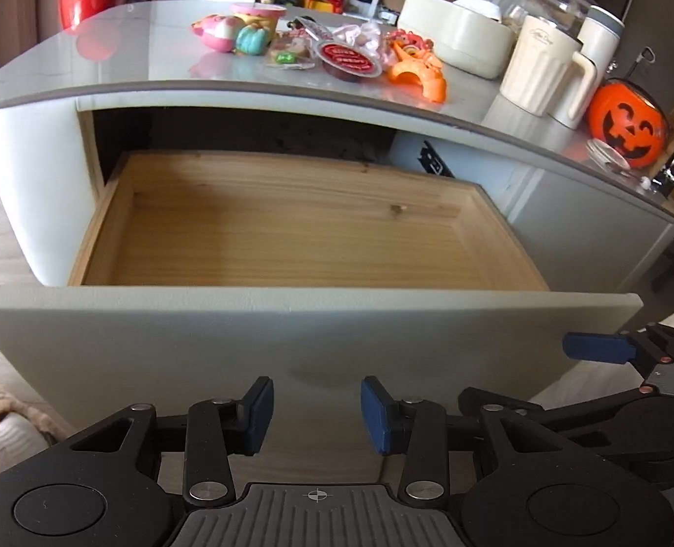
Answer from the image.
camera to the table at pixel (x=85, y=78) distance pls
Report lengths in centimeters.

21.4

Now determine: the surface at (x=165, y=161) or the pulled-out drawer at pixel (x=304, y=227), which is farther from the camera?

pulled-out drawer at pixel (x=304, y=227)

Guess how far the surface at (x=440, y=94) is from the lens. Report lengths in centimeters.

30.7

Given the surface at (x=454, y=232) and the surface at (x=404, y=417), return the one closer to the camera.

surface at (x=404, y=417)

